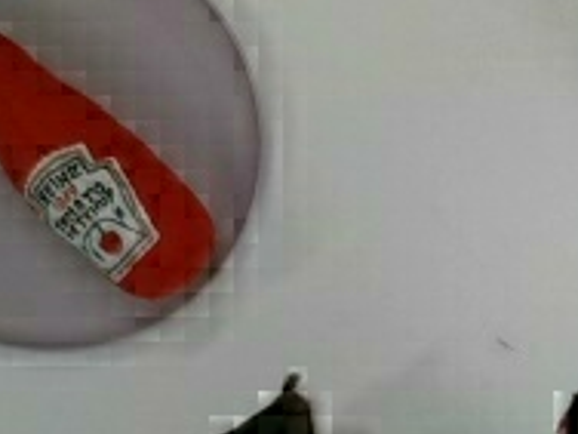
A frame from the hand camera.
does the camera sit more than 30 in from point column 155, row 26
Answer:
No
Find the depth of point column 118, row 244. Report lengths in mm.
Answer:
About 500 mm
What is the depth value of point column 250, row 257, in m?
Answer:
About 0.57 m
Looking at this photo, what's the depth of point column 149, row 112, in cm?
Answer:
About 54 cm
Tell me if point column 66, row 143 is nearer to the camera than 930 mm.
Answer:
Yes
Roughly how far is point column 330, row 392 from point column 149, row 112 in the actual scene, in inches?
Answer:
About 8 in
